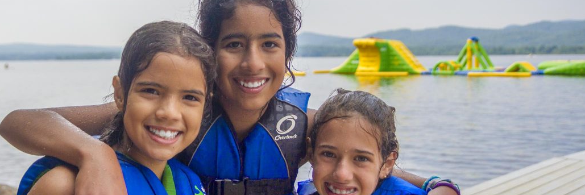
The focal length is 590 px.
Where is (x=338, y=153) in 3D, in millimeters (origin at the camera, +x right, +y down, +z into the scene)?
(182, 224, 2368)

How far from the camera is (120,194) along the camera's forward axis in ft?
5.42

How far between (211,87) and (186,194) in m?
0.38

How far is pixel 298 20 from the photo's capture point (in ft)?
8.09

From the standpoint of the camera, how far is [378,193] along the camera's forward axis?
2442 mm

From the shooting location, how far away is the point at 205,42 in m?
2.03

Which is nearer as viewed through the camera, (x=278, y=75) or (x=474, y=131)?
(x=278, y=75)

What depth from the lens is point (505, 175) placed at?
5836 millimetres

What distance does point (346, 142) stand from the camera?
2.34 meters

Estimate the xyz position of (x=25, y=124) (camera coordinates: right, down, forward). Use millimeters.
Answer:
(-897, 90, 1934)

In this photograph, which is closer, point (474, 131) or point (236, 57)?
point (236, 57)

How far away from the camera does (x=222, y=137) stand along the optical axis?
2.40 meters

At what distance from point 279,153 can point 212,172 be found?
294 millimetres

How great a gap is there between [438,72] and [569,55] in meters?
56.0

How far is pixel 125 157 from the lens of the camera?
1905mm

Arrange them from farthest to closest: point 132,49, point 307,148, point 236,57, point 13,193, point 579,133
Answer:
1. point 579,133
2. point 13,193
3. point 307,148
4. point 236,57
5. point 132,49

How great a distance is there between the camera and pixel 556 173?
19.5ft

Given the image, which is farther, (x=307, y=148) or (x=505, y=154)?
(x=505, y=154)

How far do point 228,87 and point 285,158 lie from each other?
0.45 meters

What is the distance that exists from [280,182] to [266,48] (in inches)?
23.5

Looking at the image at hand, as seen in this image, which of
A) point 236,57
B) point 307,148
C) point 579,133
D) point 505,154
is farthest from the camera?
point 579,133

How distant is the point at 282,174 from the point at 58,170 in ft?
3.49

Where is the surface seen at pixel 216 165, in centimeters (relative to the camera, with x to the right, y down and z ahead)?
(-31, 28, 240)
